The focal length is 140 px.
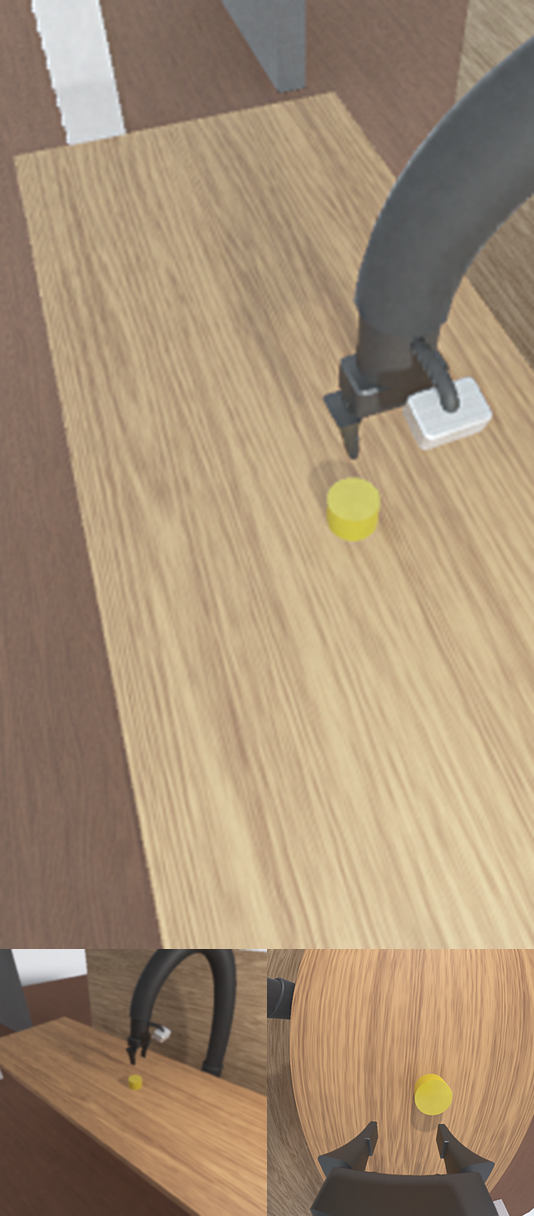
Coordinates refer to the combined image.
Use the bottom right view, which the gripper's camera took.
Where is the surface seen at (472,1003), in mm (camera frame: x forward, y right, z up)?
(183, 112, 125)

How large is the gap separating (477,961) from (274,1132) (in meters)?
0.74

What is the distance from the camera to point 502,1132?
24.2cm

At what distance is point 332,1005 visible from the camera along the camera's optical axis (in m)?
0.20

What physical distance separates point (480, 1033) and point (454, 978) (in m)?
0.10

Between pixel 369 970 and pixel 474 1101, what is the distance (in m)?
0.29

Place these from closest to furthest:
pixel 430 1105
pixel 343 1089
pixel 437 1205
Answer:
1. pixel 437 1205
2. pixel 430 1105
3. pixel 343 1089

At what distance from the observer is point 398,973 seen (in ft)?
0.59

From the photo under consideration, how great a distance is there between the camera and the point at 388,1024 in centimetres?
20.2

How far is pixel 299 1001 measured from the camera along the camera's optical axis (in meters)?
0.20

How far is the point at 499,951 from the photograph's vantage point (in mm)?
143

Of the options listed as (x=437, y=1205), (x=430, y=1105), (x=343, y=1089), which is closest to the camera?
(x=437, y=1205)

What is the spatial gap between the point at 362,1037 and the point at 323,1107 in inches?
6.04

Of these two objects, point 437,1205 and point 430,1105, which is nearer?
point 437,1205

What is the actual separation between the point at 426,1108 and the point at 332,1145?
9.04 inches

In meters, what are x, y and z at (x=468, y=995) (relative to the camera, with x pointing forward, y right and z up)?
(0.180, 0.105, 0.139)

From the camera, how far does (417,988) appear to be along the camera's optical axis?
184 millimetres

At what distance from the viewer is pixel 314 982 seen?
18.5cm

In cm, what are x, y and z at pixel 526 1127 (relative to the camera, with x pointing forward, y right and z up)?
(23.7, 30.2, -10.8)

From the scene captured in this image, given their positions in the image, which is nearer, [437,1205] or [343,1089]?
[437,1205]

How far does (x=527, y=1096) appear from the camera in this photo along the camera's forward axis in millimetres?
217

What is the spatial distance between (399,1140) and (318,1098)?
17.4 cm
